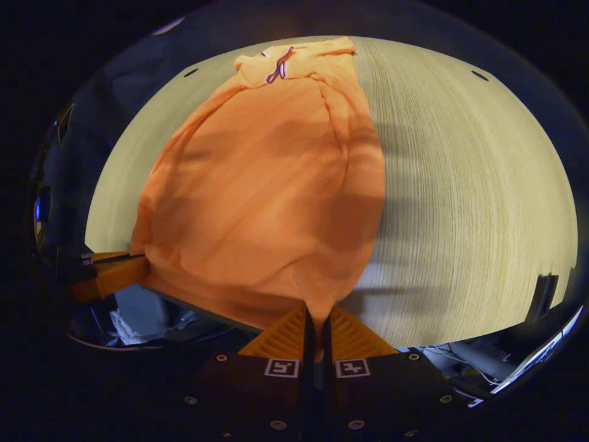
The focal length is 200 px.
How far is the point at 355,175 away from the point at 238,218 (millimetres)? Reply in plain English.
Answer: The distance from the point at 355,175 to the point at 238,218 is 109 millimetres.
What's the distance to the point at 355,175 from the camera position (millimetres)? Reply in plain English.
Answer: The point at 355,175 has a depth from the camera of 154 millimetres.
I'd like to know how much farther the point at 273,120 is than the point at 340,271 from where the camera is. Answer in millimetres. Reply in plain English.
Answer: From the viewpoint, the point at 273,120 is farther than the point at 340,271 by approximately 56 millimetres.
